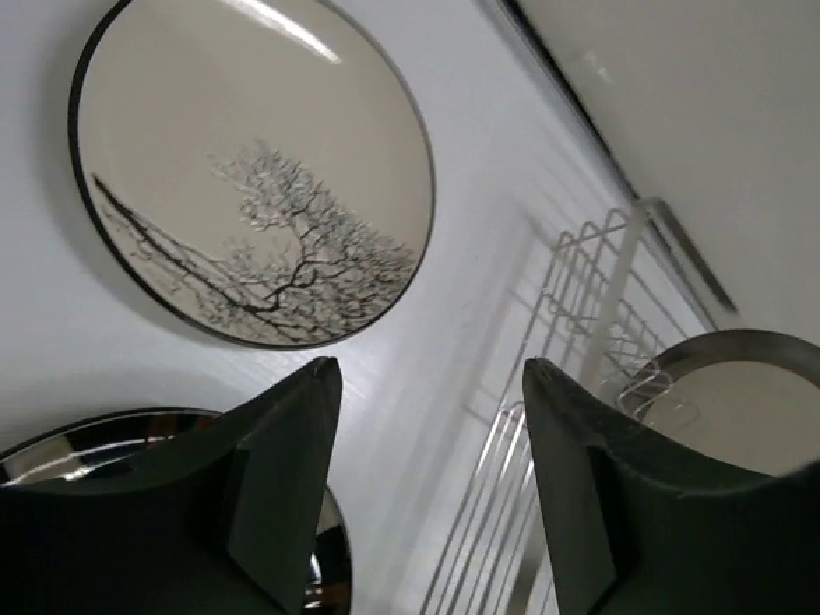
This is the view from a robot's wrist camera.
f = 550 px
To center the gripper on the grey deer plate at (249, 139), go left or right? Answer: Left, no doubt.
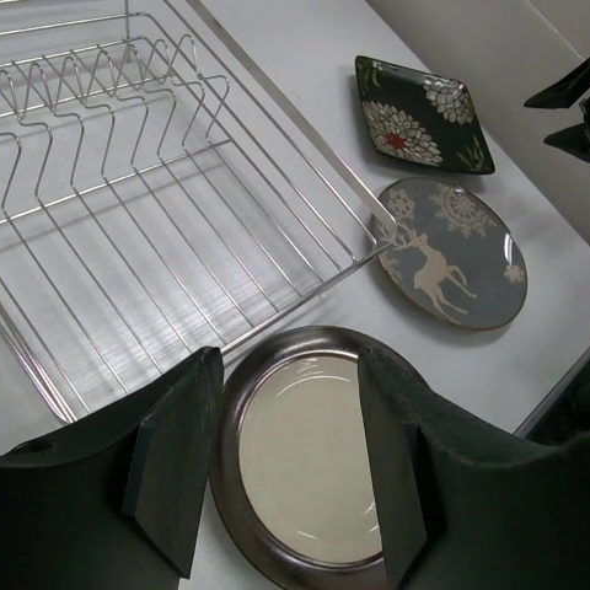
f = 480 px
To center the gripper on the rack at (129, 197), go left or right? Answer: Left, no doubt.
